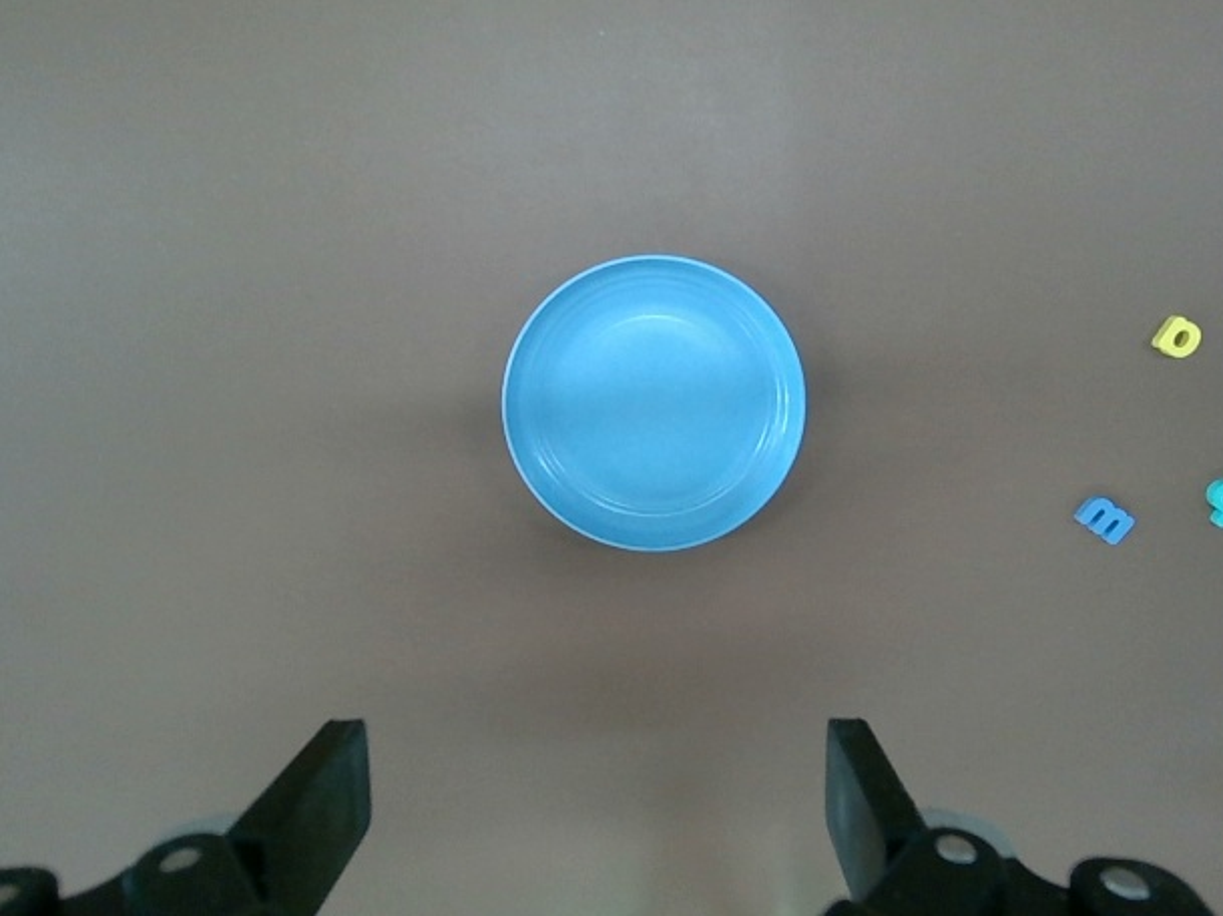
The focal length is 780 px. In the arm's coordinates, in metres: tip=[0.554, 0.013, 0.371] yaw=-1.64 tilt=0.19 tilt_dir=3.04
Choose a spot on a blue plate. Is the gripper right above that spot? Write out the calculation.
Blue plate: at (653, 402)
Spot straight below the gripper: (635, 381)
Error right in the picture ~ 0.011 m
Error up in the picture ~ -0.015 m
Picture right, in the arm's axes = (cos(yaw), sin(yaw)) = (cos(-1.64), sin(-1.64)) = (-0.069, -0.998)
Picture up, in the arm's axes = (-sin(yaw), cos(yaw)) = (0.998, -0.069)
Move = error right * picture right + error up * picture up = 0.011 * (-0.069, -0.998) + (-0.015) * (0.998, -0.069) = (-0.016, -0.010) m
New position = tip + move = (0.554, 0.013) + (-0.016, -0.010) = (0.538, 0.003) m
Distance to move = sqrt((-0.016)**2 + (-0.010)**2) = 0.019 m
Lined up (within 0.02 m)? 0.019 < 0.02, so yes
